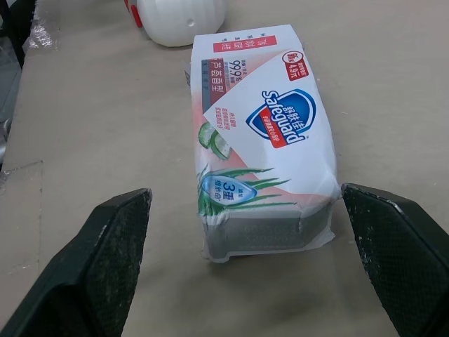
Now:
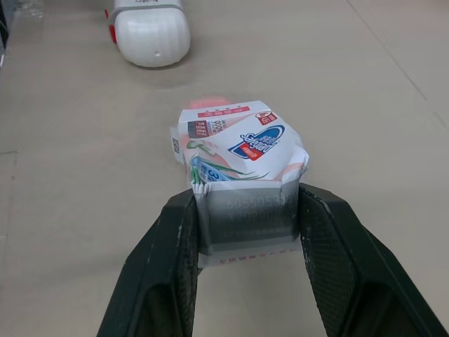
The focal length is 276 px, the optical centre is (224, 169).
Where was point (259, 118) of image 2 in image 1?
moved
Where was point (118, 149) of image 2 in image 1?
[165, 134]
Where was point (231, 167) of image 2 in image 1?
moved
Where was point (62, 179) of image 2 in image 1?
[100, 181]
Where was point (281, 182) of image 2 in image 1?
moved
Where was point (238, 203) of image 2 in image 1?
moved
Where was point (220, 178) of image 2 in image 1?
moved
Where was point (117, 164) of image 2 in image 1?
[167, 151]
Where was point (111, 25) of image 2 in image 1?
[133, 5]
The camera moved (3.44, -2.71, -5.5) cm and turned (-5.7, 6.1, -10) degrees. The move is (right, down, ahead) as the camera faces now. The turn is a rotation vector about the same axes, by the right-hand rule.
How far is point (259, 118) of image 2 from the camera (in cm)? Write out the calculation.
Same point in image 1: it moved, so can't triangulate
Depth ≈ 13.6 cm
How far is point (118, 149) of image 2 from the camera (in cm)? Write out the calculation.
Same point in image 1: (165, 134)
Lens distortion: small
Without the rotation = (165, 134) rotated by (5.7, -6.1, 10) degrees = (142, 91)
Shift in y = 91 - 149 = -58 px
Pixels from centre = 91 - 169 = -78 px
Depth = (focal length * move down - pixels from centre * move ahead) / shift = (276 * (-2.71) - (-78) * (-5.5)) / (-58) = (-747.96 - 429) / (-58) = -1176.96 / (-58) = 20.3 cm
